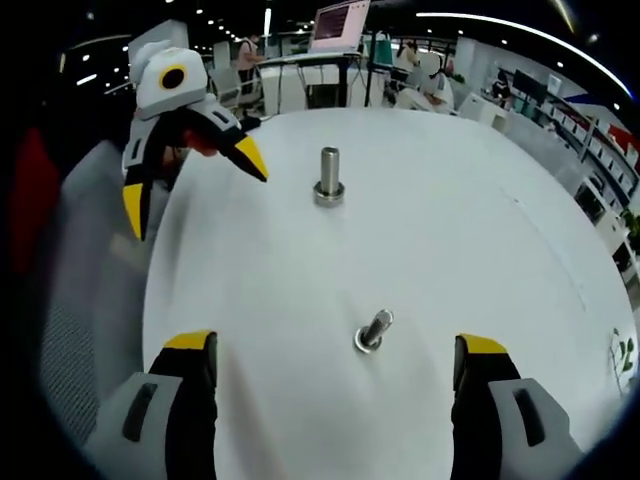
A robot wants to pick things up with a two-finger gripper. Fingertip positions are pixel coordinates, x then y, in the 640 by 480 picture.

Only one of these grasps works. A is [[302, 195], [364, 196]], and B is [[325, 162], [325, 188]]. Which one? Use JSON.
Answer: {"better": "B", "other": "misses"}

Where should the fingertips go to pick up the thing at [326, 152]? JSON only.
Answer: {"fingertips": [[311, 173], [348, 176]]}

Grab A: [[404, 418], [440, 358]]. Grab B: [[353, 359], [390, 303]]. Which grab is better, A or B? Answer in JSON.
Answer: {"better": "B", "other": "misses"}

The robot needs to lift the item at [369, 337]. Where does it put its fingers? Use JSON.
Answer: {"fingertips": [[356, 307], [391, 356]]}

